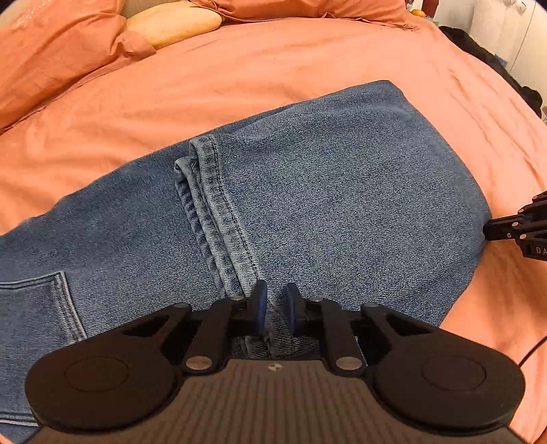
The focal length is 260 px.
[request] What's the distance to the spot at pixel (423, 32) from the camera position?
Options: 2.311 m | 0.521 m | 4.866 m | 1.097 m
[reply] 0.521 m
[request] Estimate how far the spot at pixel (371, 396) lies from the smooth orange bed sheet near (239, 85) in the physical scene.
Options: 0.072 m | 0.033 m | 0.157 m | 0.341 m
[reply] 0.341 m
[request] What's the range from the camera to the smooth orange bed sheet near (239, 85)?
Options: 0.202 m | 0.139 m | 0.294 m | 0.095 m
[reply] 0.294 m
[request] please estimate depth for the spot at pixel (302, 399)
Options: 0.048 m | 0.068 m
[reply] 0.048 m
